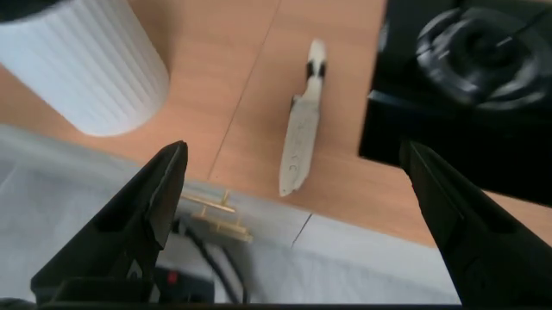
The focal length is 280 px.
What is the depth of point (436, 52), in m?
0.446
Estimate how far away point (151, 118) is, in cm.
40.8
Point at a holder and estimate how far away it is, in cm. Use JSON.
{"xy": [86, 73], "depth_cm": 30.9}
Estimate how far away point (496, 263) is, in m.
0.072
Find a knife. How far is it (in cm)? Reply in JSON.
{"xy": [300, 141], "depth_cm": 38.0}
